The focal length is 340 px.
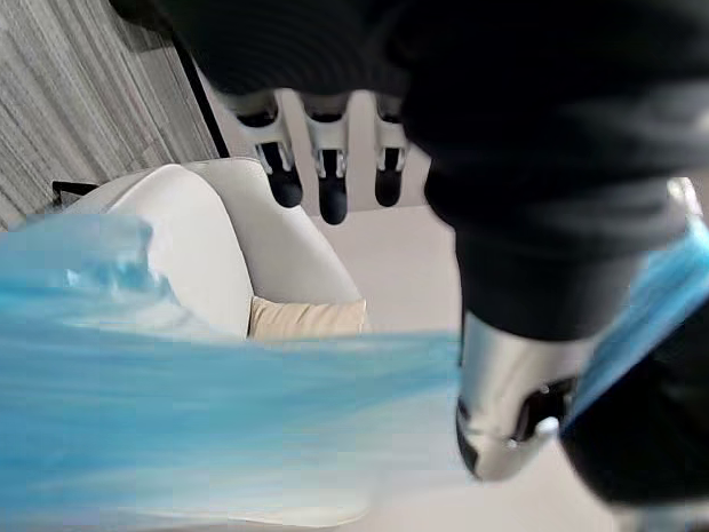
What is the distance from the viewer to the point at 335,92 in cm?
6.5

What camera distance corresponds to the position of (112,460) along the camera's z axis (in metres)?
0.122

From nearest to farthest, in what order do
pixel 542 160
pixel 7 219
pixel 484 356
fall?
pixel 542 160 < pixel 484 356 < pixel 7 219

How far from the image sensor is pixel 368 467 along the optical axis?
192mm

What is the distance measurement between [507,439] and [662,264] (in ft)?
0.190

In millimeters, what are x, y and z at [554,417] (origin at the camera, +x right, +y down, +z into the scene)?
(43, 33, 72)

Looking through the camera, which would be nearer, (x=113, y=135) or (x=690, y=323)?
(x=690, y=323)

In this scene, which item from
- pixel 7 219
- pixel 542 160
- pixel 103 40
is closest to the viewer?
pixel 542 160

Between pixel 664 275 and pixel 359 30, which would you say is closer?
pixel 359 30

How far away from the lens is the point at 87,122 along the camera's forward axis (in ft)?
3.160

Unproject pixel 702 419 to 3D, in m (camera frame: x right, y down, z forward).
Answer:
(0.088, 0.039, 0.081)

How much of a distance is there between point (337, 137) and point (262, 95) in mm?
35

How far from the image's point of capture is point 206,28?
0.062m

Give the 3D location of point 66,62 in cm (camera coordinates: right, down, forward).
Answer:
(-73.0, -51.6, 90.9)

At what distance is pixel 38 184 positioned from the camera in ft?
2.660

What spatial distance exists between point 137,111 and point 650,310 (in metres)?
1.443

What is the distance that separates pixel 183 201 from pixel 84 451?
26.52 inches

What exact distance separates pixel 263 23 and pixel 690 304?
11.0 centimetres

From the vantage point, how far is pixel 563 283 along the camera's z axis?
0.051m

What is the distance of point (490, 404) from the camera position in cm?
7.2

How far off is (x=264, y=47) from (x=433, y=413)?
0.607ft

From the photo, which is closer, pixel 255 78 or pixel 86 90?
pixel 255 78

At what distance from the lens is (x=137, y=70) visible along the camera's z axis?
119.0 cm
